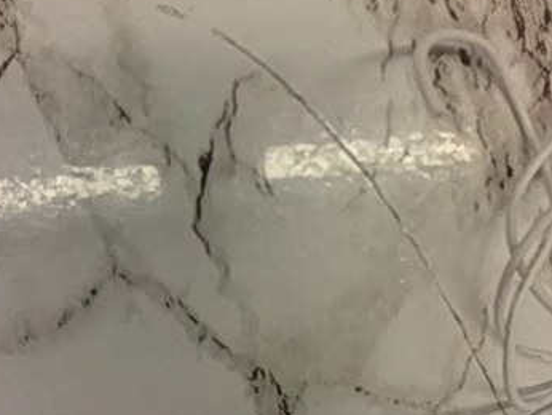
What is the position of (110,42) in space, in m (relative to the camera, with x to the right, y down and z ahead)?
(-0.027, -0.027, 0.085)

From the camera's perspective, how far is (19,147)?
0.277 feet

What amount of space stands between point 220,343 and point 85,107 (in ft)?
0.149

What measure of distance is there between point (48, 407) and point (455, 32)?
99 mm

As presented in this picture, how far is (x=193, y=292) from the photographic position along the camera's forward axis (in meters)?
0.090

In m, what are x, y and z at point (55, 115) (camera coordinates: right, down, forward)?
(-0.036, -0.015, 0.085)

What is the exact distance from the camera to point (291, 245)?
91 mm

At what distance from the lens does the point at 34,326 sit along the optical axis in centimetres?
8.7

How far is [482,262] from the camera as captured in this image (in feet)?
0.313

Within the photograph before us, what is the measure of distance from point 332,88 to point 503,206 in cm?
3.8

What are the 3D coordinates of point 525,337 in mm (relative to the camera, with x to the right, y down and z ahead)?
(49, 25, 98)

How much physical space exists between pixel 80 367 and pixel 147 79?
5.0 cm

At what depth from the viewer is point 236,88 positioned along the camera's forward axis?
0.088m

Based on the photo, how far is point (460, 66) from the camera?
92 millimetres

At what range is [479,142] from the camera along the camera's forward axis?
0.308 ft

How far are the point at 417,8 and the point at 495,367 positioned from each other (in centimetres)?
6.8

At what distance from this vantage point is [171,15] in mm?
86

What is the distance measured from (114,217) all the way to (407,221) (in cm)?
4.9
